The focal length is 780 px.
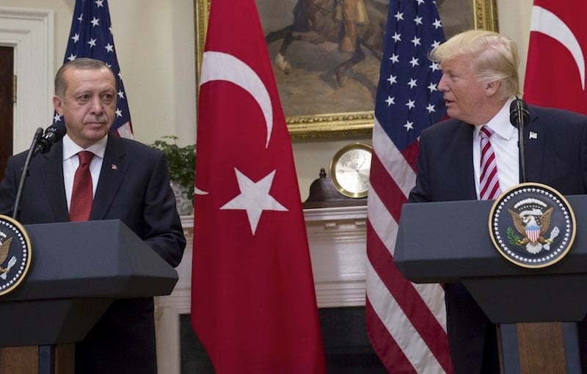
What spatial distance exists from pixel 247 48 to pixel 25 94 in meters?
1.76

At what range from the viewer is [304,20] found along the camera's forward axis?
15.9 feet

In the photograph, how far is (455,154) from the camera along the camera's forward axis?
8.08 ft

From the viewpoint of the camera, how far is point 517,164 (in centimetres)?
233

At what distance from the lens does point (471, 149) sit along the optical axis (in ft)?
8.04

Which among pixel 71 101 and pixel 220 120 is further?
pixel 220 120

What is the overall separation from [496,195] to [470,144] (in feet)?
0.77

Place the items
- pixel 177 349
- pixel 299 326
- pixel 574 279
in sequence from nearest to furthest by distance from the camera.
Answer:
pixel 574 279 < pixel 299 326 < pixel 177 349

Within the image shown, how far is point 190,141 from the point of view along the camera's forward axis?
4977 millimetres

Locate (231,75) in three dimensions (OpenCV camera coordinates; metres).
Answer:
(-0.31, -0.55, 3.87)

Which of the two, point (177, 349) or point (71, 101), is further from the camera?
point (177, 349)

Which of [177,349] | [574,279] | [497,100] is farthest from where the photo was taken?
[177,349]

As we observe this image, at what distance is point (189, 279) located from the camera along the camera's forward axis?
459cm

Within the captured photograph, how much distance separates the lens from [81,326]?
204cm

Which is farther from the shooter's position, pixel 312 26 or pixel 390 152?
pixel 312 26

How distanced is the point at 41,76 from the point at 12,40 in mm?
294

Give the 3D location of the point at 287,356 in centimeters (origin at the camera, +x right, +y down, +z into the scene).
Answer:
(-3, 81, 373)

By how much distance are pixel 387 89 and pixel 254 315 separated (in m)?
1.33

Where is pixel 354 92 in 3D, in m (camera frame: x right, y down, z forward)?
(0.37, -0.57, 4.76)

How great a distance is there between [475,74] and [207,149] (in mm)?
1674

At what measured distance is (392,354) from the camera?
3.84 metres

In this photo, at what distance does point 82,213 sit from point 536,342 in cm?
144

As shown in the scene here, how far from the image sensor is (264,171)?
149 inches
